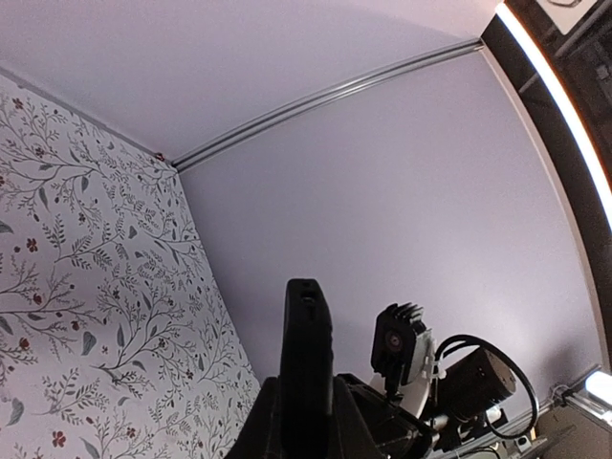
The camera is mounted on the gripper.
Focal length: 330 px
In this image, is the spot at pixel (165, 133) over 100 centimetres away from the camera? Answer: no
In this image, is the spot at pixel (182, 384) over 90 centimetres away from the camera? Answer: no
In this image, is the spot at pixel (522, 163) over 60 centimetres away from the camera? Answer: yes
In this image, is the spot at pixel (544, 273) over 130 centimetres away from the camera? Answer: no
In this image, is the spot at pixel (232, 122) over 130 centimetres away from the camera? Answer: no
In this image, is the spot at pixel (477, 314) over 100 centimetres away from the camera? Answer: no
